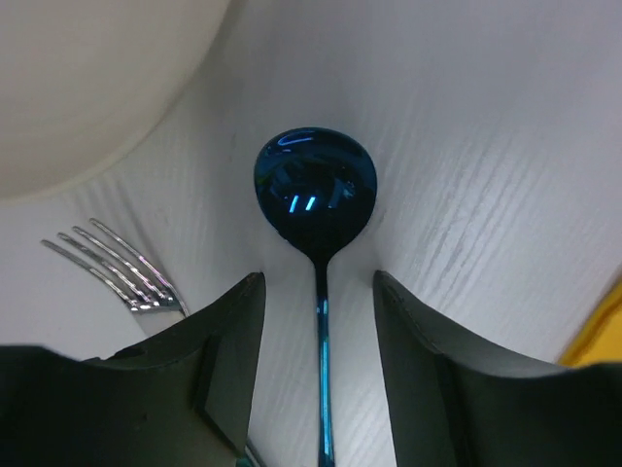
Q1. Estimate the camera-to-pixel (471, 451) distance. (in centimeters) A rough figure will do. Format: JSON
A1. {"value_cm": 6}

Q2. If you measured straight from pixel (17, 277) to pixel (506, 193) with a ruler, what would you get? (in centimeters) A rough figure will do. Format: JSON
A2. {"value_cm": 20}

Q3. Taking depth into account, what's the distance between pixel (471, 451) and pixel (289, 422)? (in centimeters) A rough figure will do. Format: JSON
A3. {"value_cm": 14}

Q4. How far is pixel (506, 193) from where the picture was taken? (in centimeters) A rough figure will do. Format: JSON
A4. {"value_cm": 13}

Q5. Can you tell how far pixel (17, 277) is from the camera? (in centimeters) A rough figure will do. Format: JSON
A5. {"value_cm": 16}

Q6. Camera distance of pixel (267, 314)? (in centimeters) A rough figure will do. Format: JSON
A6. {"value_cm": 16}

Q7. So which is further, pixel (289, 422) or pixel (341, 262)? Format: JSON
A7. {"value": "pixel (289, 422)"}

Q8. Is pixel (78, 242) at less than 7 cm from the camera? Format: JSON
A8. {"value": false}

